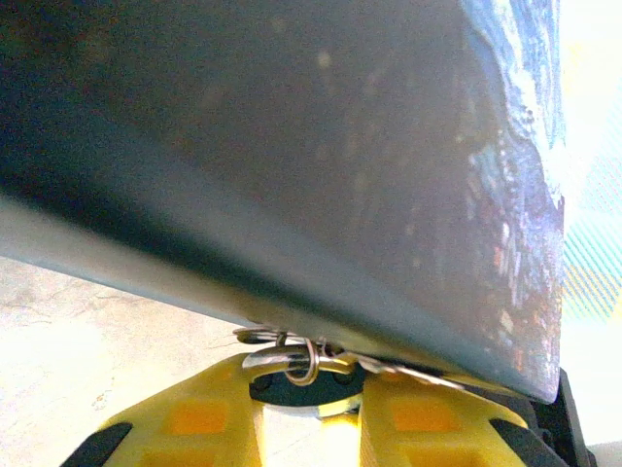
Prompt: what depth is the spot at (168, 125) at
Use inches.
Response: Maybe 1.6 inches.

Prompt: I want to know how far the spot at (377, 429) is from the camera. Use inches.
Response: Around 2.6 inches.

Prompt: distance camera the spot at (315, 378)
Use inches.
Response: The depth is 3.6 inches.

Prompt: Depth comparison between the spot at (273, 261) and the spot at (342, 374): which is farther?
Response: Farther: the spot at (342, 374)

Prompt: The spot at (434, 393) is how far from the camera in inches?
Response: Roughly 2.8 inches from the viewpoint.

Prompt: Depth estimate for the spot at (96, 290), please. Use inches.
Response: I'd say 4.7 inches.

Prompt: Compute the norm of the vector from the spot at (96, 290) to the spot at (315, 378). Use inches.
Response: Straight line: 3.0 inches.

